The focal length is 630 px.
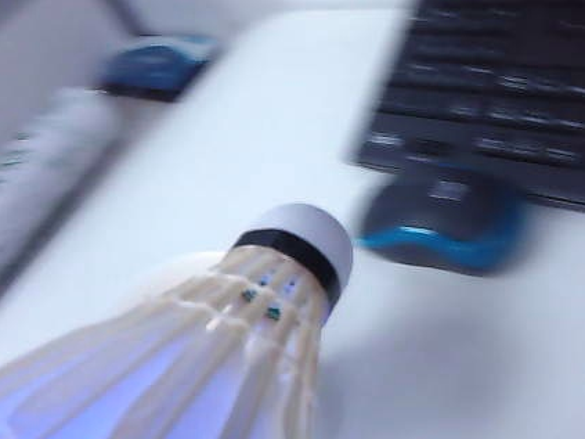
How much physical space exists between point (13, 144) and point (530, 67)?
0.449 metres

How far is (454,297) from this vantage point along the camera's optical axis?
30.7 cm

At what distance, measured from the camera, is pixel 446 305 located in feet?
1.004

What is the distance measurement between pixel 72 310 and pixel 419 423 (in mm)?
251

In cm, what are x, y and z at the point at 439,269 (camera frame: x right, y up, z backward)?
(7.6, -2.6, -32.1)

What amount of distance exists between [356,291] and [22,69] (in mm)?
468

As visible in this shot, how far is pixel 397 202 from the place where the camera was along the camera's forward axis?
1.062ft

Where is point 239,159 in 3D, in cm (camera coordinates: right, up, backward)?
(-3.8, 4.3, -46.3)

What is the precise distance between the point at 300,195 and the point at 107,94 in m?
0.386

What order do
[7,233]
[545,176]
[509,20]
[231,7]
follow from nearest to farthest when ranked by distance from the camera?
[545,176] → [509,20] → [7,233] → [231,7]

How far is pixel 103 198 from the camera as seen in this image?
0.494m

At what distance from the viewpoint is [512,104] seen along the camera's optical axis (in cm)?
33.1

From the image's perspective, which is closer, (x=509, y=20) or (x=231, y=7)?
(x=509, y=20)

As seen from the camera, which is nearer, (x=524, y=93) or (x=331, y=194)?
(x=524, y=93)

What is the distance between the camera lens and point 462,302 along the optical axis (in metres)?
0.303

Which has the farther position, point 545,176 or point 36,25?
point 36,25

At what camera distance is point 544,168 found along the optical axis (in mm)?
307

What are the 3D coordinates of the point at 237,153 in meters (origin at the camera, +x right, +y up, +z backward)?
(-0.040, 0.049, -0.470)

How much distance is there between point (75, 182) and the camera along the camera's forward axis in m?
0.594

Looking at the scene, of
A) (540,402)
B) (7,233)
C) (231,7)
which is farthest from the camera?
(231,7)

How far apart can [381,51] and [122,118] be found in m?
0.306

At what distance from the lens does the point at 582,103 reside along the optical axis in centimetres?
30.8

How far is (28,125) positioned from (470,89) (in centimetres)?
47.6
